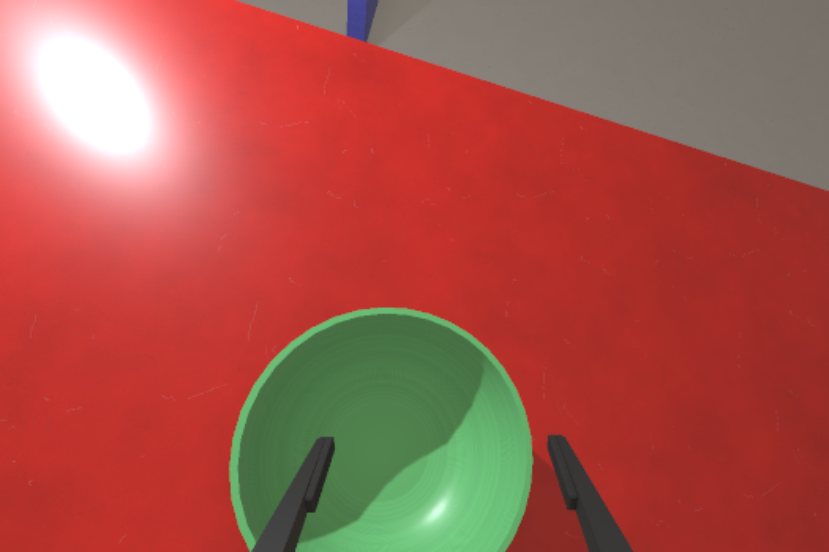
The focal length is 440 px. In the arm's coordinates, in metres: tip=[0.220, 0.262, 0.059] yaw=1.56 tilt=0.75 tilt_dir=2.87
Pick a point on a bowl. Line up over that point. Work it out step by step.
Bowl: pixel (393, 462)
Where the gripper would land if lowered vertically: (399, 444)
Error right in the picture ~ -0.003 m
Error up in the picture ~ -0.009 m
Picture right, in the arm's axes = (cos(yaw), sin(yaw)) = (cos(1.56), sin(1.56)) = (0.011, 1.000)
Picture up, in the arm's axes = (-sin(yaw), cos(yaw)) = (-1.000, 0.011)
Move = error right * picture right + error up * picture up = -0.003 * (0.011, 1.000) + (-0.009) * (-1.000, 0.011) = (0.009, -0.003) m
New position = tip + move = (0.220, 0.262) + (0.009, -0.003) = (0.229, 0.259) m
Distance to move = sqrt(0.009**2 + (-0.003)**2) = 0.009 m
Lined up before the move (within 0.02 m)? 0.009 < 0.02, so yes
